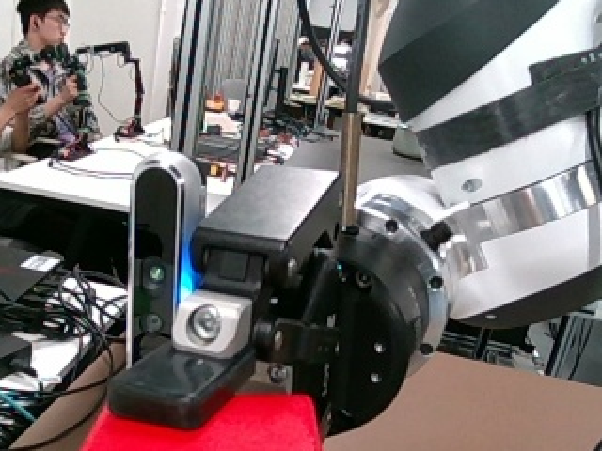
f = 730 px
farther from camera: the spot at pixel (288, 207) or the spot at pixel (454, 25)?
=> Of the pair the spot at pixel (288, 207) and the spot at pixel (454, 25), the one farther out is the spot at pixel (454, 25).
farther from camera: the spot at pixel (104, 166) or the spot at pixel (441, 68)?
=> Of the pair the spot at pixel (104, 166) and the spot at pixel (441, 68), the one farther out is the spot at pixel (104, 166).
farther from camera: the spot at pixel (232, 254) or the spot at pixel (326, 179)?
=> Of the pair the spot at pixel (232, 254) and the spot at pixel (326, 179), the one farther out is the spot at pixel (326, 179).
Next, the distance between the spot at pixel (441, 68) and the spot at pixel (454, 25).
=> In the real scene, the spot at pixel (441, 68) and the spot at pixel (454, 25) are separated by 1.9 centimeters, point to point.
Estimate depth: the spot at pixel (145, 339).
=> From the lens, the spot at pixel (145, 339) is about 28.8 centimeters away.
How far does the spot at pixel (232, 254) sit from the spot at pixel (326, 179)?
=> As the crow flies, the spot at pixel (326, 179) to the spot at pixel (232, 254) is 8.4 centimeters.
